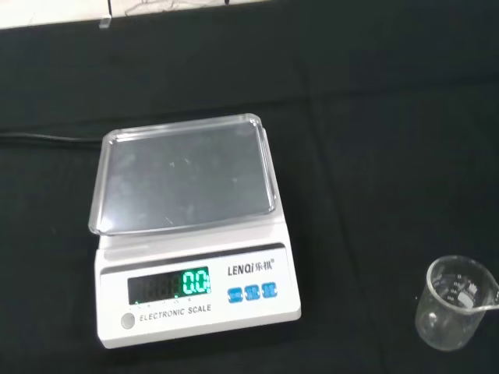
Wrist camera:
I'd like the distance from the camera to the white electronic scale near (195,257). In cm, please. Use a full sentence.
From the viewpoint of this photo, the white electronic scale near (195,257) is 45.7 centimetres away.
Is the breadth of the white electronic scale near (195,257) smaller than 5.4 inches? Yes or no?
no
